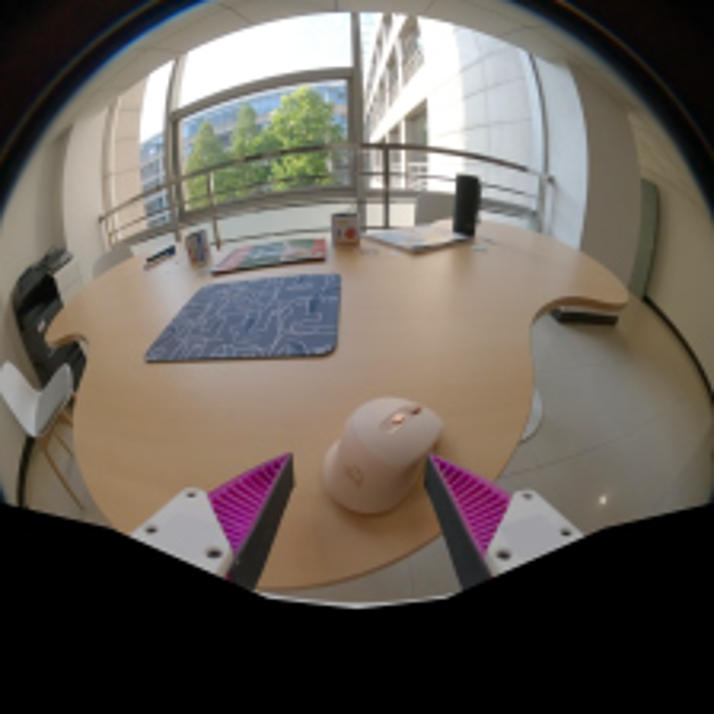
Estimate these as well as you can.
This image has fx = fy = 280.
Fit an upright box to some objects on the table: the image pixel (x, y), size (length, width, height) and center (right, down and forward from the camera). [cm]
1. beige computer mouse: [380, 451], [9.6, 6.3, 4.4], [2.1, 7.2, 20.0] cm

